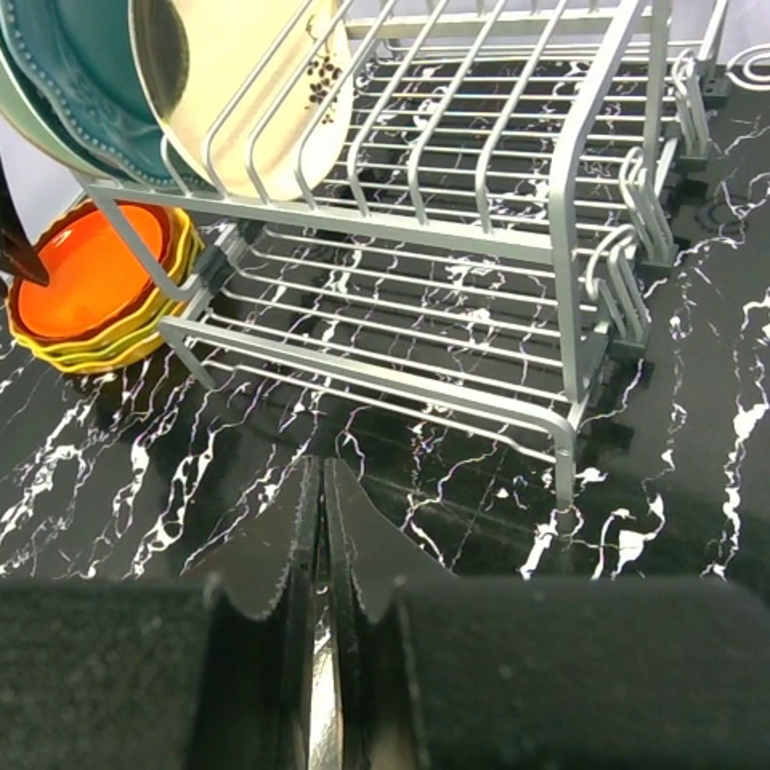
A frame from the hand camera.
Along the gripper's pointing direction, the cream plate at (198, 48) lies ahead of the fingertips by 26 cm.
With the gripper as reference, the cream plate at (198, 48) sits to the left.
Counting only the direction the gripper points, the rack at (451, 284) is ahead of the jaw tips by 31 cm.
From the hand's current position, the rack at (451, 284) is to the right.
